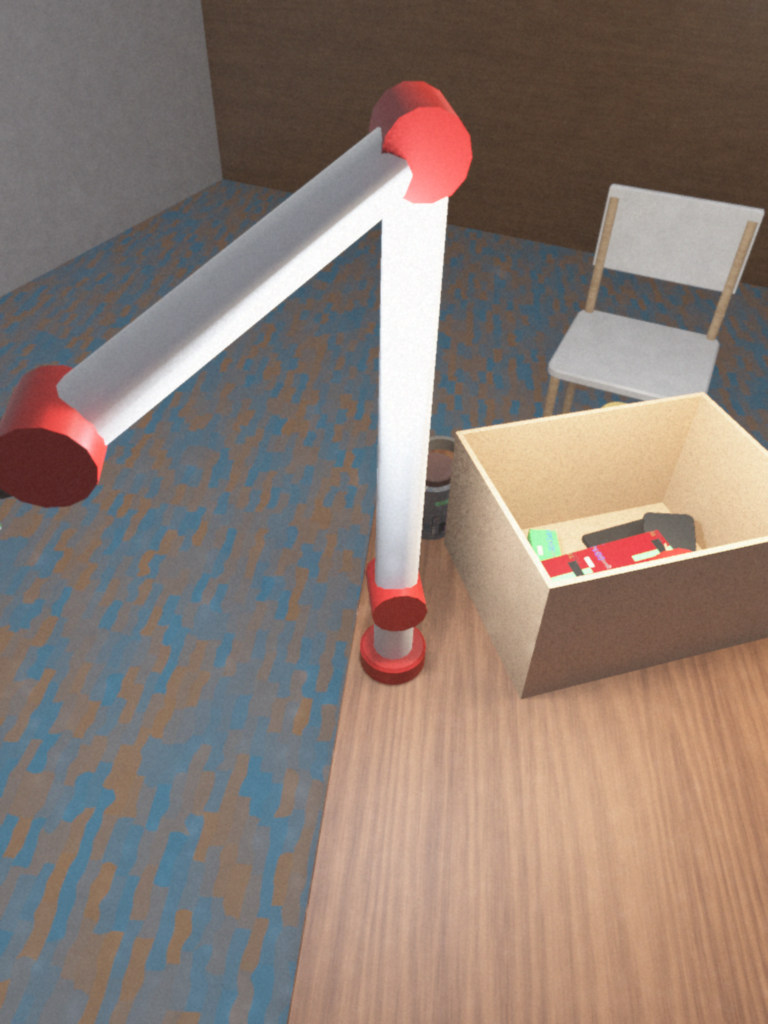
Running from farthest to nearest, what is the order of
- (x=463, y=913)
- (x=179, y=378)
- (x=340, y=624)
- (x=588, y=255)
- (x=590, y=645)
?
(x=588, y=255) → (x=340, y=624) → (x=590, y=645) → (x=463, y=913) → (x=179, y=378)

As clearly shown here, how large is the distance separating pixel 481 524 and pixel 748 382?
241.5cm

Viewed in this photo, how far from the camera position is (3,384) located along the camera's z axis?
2.821 metres

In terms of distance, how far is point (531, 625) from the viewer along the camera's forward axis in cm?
88.9

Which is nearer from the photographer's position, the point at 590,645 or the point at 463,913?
the point at 463,913

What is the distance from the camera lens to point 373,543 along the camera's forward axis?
3.855ft

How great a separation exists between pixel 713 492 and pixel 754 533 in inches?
3.81

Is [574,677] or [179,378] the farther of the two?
[574,677]

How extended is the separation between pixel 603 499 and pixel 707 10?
114.14 inches

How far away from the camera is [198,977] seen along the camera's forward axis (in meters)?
1.382

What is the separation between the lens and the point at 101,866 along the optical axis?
60.04 inches

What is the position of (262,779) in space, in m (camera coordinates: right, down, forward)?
(-0.276, 0.607, 1.672)

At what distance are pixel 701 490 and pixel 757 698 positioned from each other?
33.1 cm

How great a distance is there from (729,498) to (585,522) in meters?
0.222

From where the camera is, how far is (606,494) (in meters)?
1.202

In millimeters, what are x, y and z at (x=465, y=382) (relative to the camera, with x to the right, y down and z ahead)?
(321, -510, 2900)

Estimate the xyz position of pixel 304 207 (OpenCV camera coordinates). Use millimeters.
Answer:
(-56, -215, 520)

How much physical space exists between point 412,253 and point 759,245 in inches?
138.79

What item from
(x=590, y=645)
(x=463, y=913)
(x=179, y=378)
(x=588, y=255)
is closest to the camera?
(x=179, y=378)

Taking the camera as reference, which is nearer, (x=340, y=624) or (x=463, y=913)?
(x=463, y=913)

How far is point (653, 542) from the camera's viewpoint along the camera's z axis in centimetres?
109.4

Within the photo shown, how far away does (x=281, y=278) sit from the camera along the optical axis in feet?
1.711

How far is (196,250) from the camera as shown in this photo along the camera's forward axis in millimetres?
3748
